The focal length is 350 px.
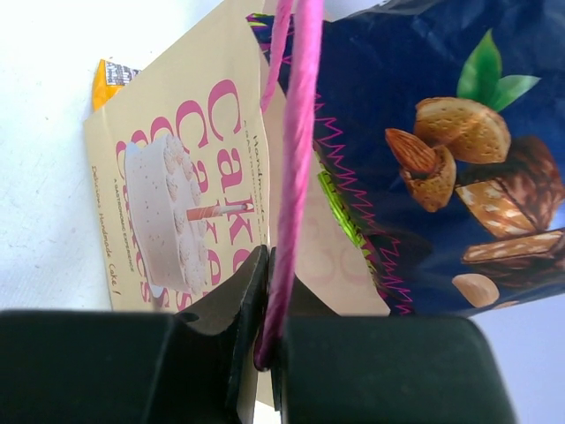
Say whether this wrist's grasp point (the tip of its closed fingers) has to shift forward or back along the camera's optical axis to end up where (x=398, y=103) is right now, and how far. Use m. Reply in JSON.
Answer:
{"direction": "back", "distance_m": 0.018}

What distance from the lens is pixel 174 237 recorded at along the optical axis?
22.6 cm

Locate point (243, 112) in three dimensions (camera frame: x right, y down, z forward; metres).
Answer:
(-0.019, -0.050, 0.166)

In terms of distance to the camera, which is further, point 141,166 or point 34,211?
point 34,211

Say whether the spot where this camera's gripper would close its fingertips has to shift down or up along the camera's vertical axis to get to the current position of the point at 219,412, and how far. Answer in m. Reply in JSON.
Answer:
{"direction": "down", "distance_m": 0.017}

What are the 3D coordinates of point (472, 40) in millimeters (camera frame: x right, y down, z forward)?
(63, -59, 113)

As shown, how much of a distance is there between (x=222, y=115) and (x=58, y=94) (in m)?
0.234

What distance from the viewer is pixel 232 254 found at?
0.184 m

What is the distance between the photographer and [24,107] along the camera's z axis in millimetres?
299

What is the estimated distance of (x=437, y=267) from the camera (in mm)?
153

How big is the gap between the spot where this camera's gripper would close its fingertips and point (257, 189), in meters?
0.034

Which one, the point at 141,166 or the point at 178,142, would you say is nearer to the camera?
the point at 178,142

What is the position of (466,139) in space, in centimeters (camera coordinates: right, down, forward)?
(6.6, -2.8, 12.3)

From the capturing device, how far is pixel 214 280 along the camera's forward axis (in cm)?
20.0

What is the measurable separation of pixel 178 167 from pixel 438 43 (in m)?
0.154

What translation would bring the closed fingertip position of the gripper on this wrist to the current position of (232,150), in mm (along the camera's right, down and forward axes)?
(-19, -50, 26)

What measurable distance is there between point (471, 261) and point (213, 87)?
0.493 ft

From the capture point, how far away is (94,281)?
0.322 metres

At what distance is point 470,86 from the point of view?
0.117 meters

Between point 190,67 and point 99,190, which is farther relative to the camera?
point 99,190

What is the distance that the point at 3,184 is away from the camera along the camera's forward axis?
0.930ft

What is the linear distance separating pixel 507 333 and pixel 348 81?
1.292 feet

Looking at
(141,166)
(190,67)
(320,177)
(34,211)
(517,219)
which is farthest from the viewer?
(34,211)

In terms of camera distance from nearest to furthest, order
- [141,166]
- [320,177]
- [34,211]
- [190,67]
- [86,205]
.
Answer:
[320,177] → [190,67] → [141,166] → [34,211] → [86,205]

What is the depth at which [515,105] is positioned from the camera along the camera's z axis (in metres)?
0.113

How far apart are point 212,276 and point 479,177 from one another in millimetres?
144

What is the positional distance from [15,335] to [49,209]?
1.073 feet
